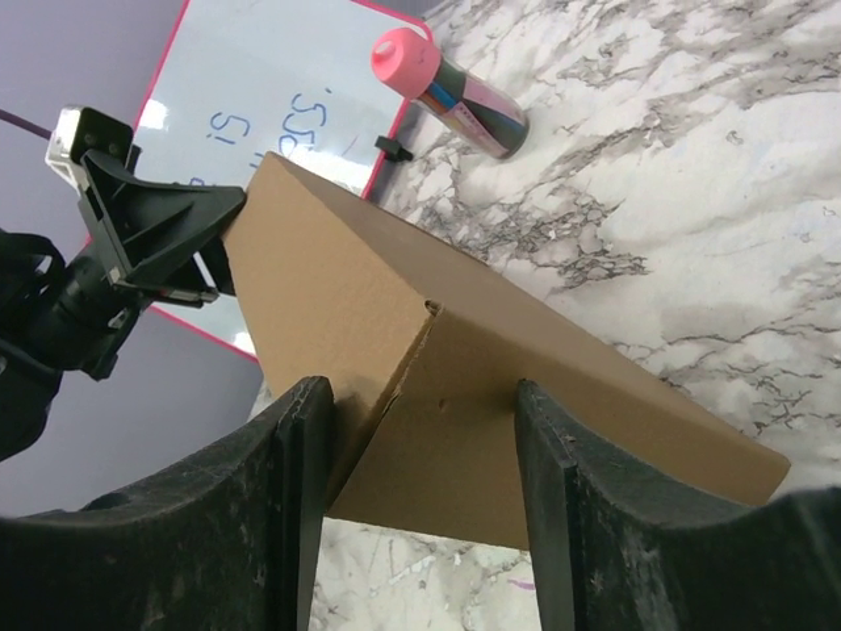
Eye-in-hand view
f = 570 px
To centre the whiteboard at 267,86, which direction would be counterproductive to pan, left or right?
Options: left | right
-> right
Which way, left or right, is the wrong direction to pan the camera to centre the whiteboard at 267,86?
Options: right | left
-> right
